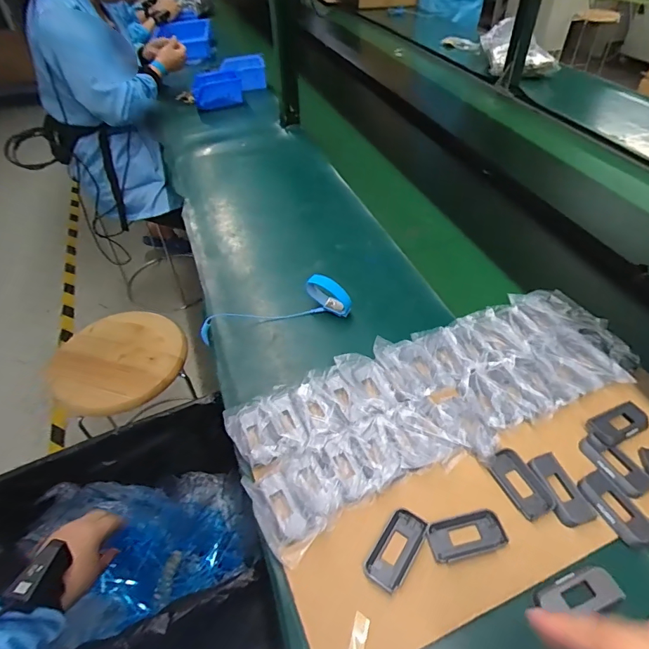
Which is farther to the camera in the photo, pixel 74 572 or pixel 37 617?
pixel 74 572

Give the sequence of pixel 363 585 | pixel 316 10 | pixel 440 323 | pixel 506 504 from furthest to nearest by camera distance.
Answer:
pixel 316 10
pixel 440 323
pixel 506 504
pixel 363 585

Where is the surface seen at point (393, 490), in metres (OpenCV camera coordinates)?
(0.075, 0.180, 0.474)

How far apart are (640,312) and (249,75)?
3.502 feet

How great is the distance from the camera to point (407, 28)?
6.571 ft

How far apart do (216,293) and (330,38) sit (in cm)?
153.6

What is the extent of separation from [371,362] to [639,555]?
339 millimetres

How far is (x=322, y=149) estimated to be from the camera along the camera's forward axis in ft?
3.260

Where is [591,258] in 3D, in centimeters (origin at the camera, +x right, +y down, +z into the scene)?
(48.8, -12.0, 79.8)

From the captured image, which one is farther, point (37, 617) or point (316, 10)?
point (316, 10)

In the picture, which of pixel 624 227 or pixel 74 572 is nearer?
pixel 74 572

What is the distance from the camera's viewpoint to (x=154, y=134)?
1.148 m

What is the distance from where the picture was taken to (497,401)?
1.761 ft

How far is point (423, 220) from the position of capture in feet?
2.720

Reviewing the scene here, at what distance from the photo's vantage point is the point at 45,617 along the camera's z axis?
0.460 meters

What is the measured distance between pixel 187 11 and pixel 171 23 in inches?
7.05

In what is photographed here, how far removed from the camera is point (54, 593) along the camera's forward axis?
0.485 m

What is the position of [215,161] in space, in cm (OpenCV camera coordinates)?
(-24.8, -37.3, 100.0)

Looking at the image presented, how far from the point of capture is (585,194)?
39.30 inches

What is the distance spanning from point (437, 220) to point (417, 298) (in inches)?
9.04

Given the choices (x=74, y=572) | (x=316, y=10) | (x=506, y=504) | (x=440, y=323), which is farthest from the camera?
(x=316, y=10)

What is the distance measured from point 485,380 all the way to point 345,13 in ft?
6.338

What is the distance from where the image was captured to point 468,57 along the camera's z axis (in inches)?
62.14
